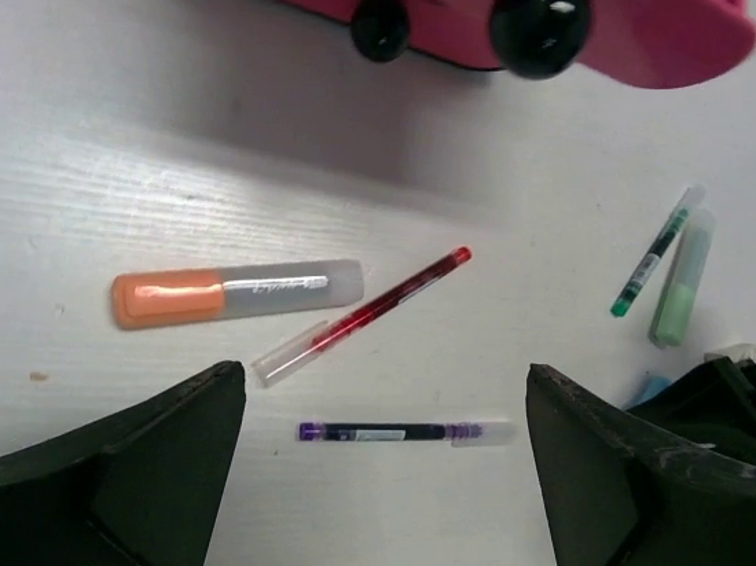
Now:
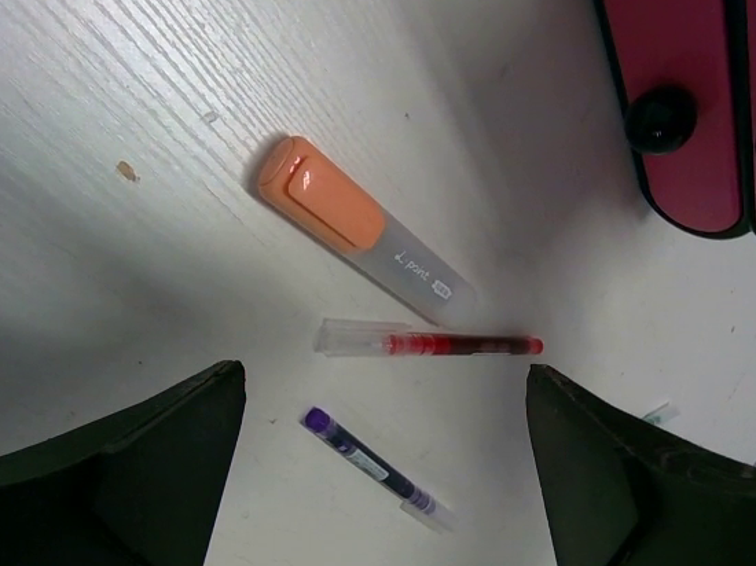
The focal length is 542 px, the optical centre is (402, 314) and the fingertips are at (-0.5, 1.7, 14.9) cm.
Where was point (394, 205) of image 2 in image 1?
[234, 256]
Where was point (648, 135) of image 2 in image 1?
[378, 47]
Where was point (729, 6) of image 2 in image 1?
out of view
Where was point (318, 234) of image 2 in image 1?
[182, 320]
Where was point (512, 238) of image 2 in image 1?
[358, 199]
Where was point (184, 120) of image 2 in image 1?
[45, 320]
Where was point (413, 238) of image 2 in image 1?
[260, 267]
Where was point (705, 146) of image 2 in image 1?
[435, 12]
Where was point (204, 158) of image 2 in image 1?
[77, 332]
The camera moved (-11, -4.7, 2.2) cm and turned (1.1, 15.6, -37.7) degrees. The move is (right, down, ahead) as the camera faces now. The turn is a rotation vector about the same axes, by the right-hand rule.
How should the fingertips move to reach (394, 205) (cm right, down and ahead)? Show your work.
Same point in image 1: (234, 256)
Lens distortion: small
With the camera's turn undone = (234, 256) rotated by (-1.1, -15.6, 37.7) degrees = (145, 109)
Disparity in x = 145 − 394 = -249 px
Pixels from centre = 145 − 402 = -257 px
Depth = (focal length × move right − pixels from centre × move ahead) / disparity = (542 × (-11) − (-257) × 2.2) / (-249) = (-5962 − (-565.4)) / (-249) = -5396.6 / (-249) = 21.7 cm
Right of the camera = (x − centre x) × depth / focal length = (394 − 402) × 21.7 / 542 = -0.3 cm
Down from the camera = (y − centre y) × depth / focal length = (205 − 314) × 21.7 / 542 = -4.4 cm
From the fingertips = (right, down, depth) − fingertips = (-0.3, -4.4, 21.7) − (-0.5, 1.7, 14.9) = (0.2, -6.1, 6.8) cm
Would the fingertips close on that exact spot? no
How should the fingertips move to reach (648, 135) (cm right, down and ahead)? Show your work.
Same point in image 1: (378, 47)
Lens distortion: small
With the camera's turn undone = (378, 47) rotated by (-1.1, -15.6, 37.7) degrees = (406, 52)
Disparity in x = 406 − 648 = -242 px
Pixels from centre = 406 − 402 = 4 px
Depth = (focal length × move right − pixels from centre × move ahead) / disparity = (542 × (-11) − 4 × 2.2) / (-242) = (-5962 − 8.8) / (-242) = -5970.8 / (-242) = 24.7 cm
Right of the camera ≈ 11.3 cm
Down from the camera ≈ -8.3 cm
From the fingertips = (right, down, depth) − fingertips = (11.3, -8.3, 24.7) − (-0.5, 1.7, 14.9) = (11.8, -10.0, 9.8) cm
Would the fingertips close on that exact spot? no
